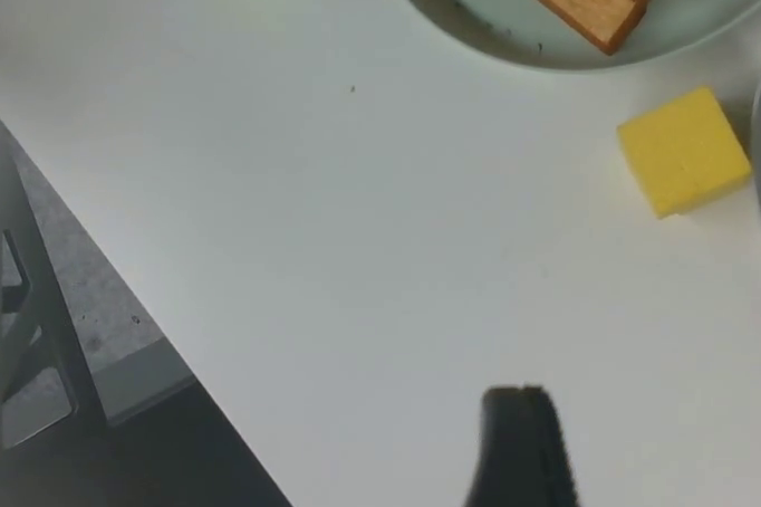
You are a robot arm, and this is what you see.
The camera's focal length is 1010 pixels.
Q: Camera distance of the yellow cube seen at (689, 163)?
A: around 0.353m
Q: Quick check: the yellow cube seen at (689, 163) wider than 0.023m? Write 1 for yes and 0 for no.
A: 1
